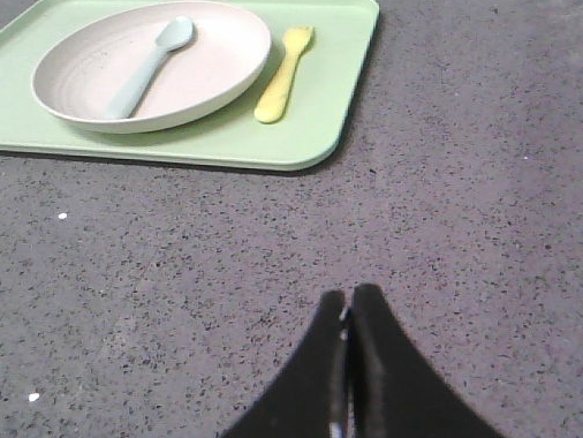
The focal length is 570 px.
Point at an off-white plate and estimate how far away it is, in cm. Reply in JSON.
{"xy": [81, 74], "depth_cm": 50.2}
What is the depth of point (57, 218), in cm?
38.1
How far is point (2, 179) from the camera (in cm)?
41.6
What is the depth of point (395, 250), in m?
0.340
